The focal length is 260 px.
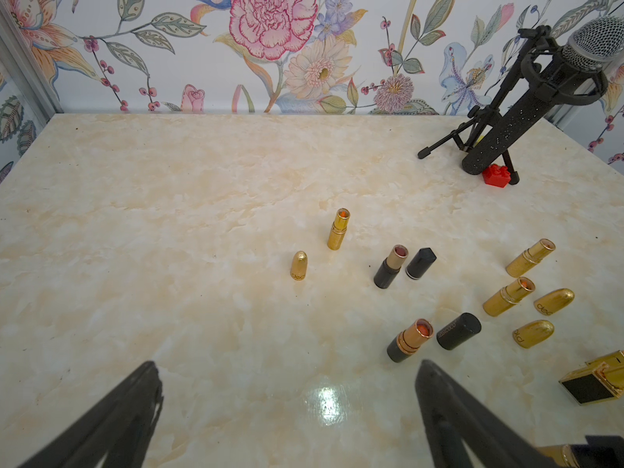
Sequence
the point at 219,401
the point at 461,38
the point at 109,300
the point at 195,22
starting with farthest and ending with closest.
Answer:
1. the point at 461,38
2. the point at 195,22
3. the point at 109,300
4. the point at 219,401

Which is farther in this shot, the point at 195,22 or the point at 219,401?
the point at 195,22

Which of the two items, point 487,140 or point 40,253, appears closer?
point 40,253

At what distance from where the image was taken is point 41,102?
1.423 feet

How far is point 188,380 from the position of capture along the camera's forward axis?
240 mm

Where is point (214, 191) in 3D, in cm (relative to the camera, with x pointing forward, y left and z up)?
(39.0, 15.1, 6.1)

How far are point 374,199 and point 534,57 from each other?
268 mm

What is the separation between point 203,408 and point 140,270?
0.537 feet

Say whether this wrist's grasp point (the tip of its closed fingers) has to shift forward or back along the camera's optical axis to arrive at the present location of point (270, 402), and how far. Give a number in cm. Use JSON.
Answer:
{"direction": "forward", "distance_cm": 14.6}

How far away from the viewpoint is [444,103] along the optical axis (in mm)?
676

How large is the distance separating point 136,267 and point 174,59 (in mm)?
394

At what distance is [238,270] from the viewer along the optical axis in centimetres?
31.6

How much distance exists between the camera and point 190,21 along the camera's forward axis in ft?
1.435

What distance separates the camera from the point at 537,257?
35.1 cm

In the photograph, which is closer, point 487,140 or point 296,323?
point 296,323

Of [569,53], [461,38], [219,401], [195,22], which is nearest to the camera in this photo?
[219,401]

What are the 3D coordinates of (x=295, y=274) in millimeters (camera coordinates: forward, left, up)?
(316, 21, -46)

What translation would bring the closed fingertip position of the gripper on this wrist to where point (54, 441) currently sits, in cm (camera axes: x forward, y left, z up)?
(-3.8, 5.2, 0.2)

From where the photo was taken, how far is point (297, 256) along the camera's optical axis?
11.84 inches

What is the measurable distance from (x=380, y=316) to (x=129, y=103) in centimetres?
60.0

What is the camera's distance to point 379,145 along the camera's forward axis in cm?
53.3

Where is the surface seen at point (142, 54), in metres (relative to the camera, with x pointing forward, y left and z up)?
(0.452, 0.315, 0.311)

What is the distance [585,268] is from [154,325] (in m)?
0.573

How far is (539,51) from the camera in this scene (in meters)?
0.377

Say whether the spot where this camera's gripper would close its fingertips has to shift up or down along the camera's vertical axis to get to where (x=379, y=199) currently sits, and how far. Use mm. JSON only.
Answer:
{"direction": "up", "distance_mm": 100}

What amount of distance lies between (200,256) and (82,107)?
449 mm

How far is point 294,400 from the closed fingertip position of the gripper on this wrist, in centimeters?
18.0
